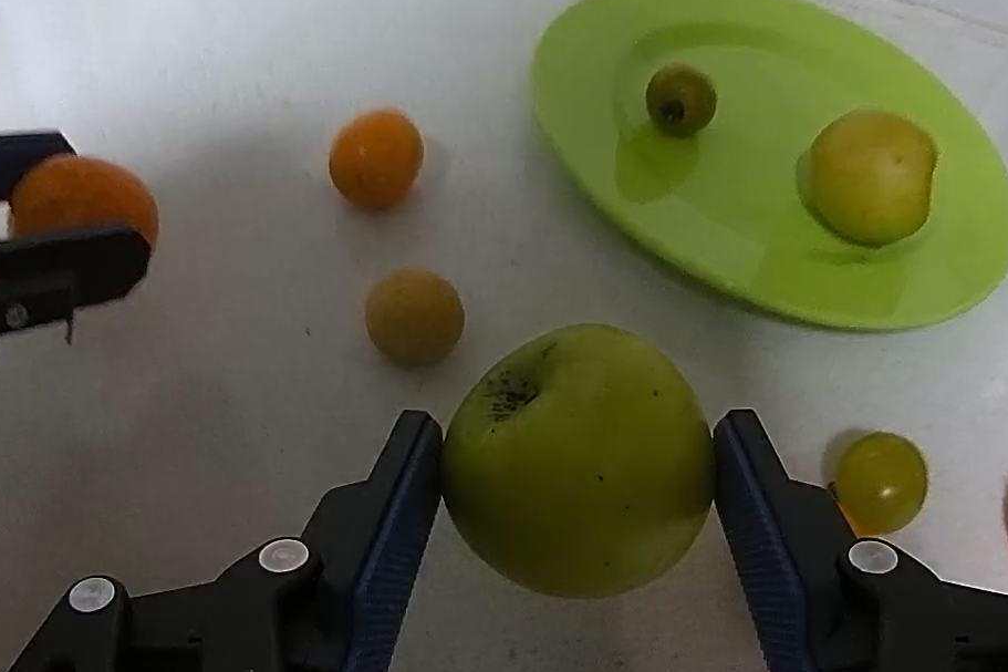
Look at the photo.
1. In terms of actual size, which is smaller: the tan round fruit seen at column 412, row 316 or the yellow-green fruit seen at column 872, row 176?
A. the yellow-green fruit
B. the tan round fruit
B. the tan round fruit
2. Using the tan round fruit seen at column 412, row 316 as the baseline, is the big green apple closer to the camera or farther from it?
A. farther
B. closer
B. closer
3. For the small dark green fruit seen at column 681, row 99 to end up at the tan round fruit seen at column 412, row 316, does it shift right or left?
A. right
B. left
B. left
4. In this wrist-camera image, is the small dark green fruit seen at column 681, row 99 closer to the camera than the big green apple or farther from it?
A. farther
B. closer
A. farther
5. Seen from the camera, does the yellow-green fruit seen at column 872, row 176 have to move closer or farther to get over to the big green apple?
A. farther
B. closer
B. closer
6. Is the small dark green fruit seen at column 681, row 99 narrower than 5 cm or not?
A. Yes
B. No
A. Yes
